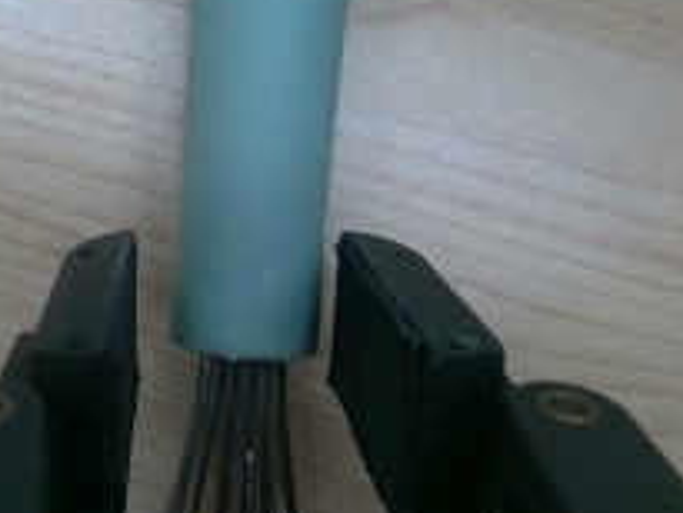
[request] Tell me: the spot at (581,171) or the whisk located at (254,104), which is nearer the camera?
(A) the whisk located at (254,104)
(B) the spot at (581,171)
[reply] A
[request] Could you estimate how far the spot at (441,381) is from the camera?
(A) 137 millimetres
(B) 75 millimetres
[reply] B
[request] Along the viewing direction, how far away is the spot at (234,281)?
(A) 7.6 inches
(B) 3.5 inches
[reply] B
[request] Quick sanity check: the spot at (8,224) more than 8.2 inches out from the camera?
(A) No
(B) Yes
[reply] A
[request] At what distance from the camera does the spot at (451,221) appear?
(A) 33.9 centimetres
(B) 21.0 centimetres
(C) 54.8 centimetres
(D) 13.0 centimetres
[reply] D
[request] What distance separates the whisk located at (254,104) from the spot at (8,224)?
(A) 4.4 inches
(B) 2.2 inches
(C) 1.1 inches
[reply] B
